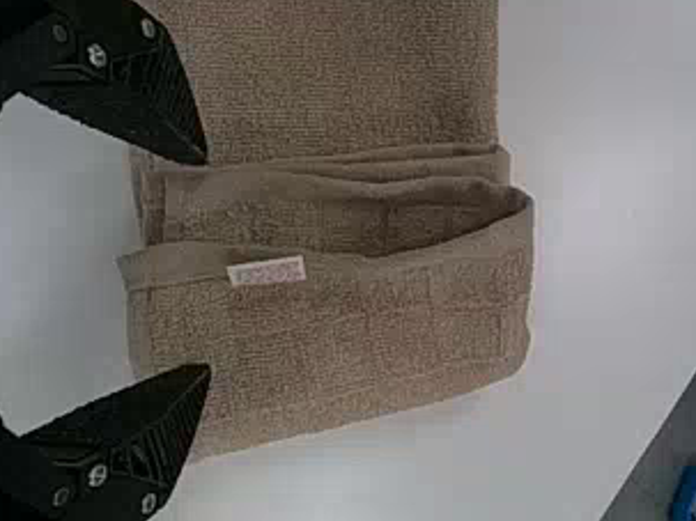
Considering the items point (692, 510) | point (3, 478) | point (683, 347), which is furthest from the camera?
point (692, 510)

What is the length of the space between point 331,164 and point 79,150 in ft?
0.344

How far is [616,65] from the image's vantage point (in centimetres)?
29.0

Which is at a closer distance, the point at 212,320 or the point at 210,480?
the point at 212,320

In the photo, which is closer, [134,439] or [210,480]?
[134,439]

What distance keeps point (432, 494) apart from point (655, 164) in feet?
0.823

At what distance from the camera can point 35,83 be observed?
0.398ft

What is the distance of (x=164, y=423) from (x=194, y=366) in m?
0.034

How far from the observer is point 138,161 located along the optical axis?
0.215m

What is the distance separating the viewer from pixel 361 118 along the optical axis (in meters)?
0.232

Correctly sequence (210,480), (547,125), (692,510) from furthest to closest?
(692,510) > (547,125) > (210,480)

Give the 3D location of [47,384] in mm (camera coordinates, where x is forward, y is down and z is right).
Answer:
(224, 53, -128)

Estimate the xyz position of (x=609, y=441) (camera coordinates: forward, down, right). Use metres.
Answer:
(0.317, 0.122, 0.175)

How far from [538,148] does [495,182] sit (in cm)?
7.6

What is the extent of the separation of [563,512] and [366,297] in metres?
0.218

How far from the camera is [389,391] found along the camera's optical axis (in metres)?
0.225

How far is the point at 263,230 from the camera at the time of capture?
224 millimetres

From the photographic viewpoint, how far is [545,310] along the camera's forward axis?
0.961 feet

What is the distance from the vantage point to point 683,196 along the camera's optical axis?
31.6 centimetres

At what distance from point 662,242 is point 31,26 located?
34.5 cm

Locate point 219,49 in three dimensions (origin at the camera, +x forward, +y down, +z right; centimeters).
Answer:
(21.5, -8.9, -5.4)

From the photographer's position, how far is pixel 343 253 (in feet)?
0.776

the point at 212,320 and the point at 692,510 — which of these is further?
the point at 692,510
